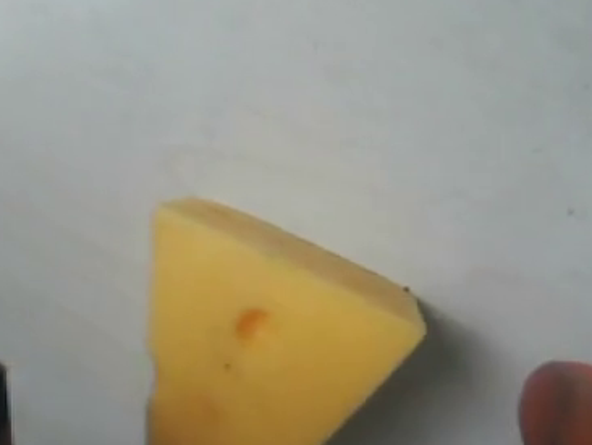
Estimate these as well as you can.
Distance of the point at column 437, row 25 from camera < 32 cm? Answer yes or no. Yes
I need to know if the cheese at column 241, row 436 is closer than 7 cm to the camera. Answer yes or no. No
Is it the point at column 392, row 387 or the point at column 188, row 376 that's farther from the camera? The point at column 392, row 387
Depth of the point at column 151, row 118 from the viewer? 17.0 cm
How far off is the point at column 542, row 39 from whoever took this picture? 16.0 cm
Judge whether the point at column 532, row 356 lies more than 7 cm away from the camera. Answer yes or no. Yes
does the point at column 133, row 279 sit further than 10 cm away from the lens
Answer yes or no. Yes
